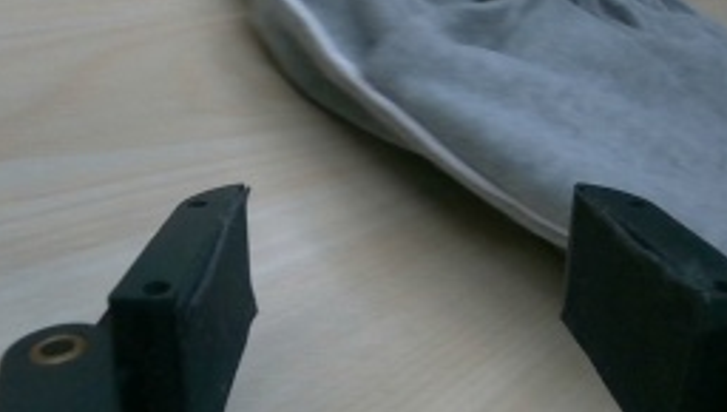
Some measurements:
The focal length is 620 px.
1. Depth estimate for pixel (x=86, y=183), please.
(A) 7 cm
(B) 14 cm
(B) 14 cm
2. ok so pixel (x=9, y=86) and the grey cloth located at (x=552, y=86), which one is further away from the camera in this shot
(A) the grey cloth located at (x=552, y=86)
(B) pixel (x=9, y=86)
(A) the grey cloth located at (x=552, y=86)
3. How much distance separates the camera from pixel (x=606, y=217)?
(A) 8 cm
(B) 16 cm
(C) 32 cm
(A) 8 cm
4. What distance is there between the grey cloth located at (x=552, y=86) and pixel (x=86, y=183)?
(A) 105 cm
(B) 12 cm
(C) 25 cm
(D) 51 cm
(B) 12 cm
